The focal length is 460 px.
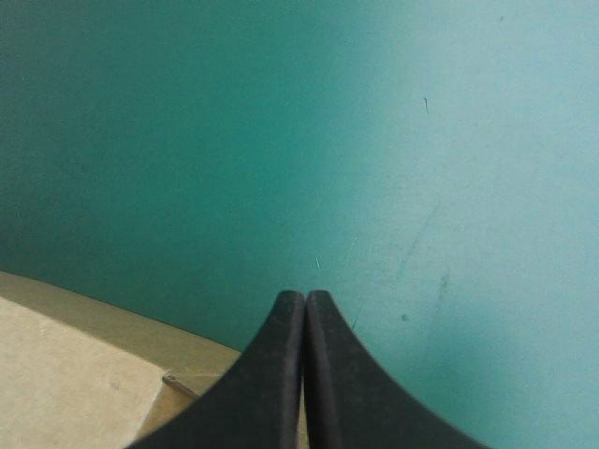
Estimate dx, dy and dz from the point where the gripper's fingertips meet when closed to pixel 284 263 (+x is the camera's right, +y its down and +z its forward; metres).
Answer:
(-0.012, 0.018, 0.256)

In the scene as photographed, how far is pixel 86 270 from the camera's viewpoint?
43.3cm

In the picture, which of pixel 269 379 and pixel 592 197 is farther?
pixel 592 197

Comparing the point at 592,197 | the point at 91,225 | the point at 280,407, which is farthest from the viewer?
the point at 91,225

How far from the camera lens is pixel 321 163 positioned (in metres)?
0.39

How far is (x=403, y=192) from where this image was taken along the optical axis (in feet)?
1.19

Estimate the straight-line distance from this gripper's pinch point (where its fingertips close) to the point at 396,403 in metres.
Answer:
0.05

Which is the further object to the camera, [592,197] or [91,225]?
[91,225]

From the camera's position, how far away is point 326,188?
1.260 ft

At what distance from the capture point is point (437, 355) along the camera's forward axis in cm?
32.4

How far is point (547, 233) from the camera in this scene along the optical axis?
0.32m

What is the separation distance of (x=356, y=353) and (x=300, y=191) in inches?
12.01

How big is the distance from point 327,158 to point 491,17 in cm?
17.2

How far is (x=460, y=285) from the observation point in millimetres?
330

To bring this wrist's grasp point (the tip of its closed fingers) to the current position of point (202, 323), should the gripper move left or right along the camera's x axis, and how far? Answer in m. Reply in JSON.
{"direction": "left", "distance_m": 0.081}

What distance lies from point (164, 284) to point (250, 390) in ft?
1.15

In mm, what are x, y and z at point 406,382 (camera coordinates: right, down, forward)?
(76, 126, 326)

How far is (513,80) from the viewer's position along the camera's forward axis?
1.161ft

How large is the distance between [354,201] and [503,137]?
12.0 centimetres

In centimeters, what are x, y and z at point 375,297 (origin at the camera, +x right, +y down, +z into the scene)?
(5.8, 7.2, 34.8)

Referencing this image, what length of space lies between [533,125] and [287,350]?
0.32 meters

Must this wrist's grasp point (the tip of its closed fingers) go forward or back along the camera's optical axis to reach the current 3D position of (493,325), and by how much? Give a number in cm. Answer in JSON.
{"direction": "forward", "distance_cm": 19.5}

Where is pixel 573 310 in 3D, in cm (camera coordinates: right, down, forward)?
(17.9, 7.0, 30.4)

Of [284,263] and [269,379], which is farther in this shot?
[284,263]

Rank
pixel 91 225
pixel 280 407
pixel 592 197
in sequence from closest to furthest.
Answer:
pixel 280 407
pixel 592 197
pixel 91 225

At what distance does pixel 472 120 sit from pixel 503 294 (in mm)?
132

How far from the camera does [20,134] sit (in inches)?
19.69
